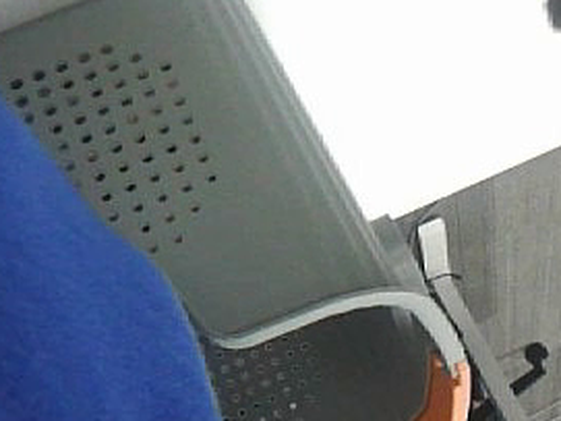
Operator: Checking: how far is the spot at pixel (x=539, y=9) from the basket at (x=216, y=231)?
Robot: ~0.270 metres.
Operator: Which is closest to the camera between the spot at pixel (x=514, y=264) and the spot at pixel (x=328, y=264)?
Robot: The spot at pixel (x=328, y=264).
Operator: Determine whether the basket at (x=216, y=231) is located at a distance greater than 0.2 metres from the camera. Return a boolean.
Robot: True
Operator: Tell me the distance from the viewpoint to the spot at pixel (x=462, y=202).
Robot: ~2.182 metres.
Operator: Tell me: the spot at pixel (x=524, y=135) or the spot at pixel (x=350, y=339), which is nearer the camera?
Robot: The spot at pixel (x=350, y=339).
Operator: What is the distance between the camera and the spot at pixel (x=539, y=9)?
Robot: ~0.570 metres.
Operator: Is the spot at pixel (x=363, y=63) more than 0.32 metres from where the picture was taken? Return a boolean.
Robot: True
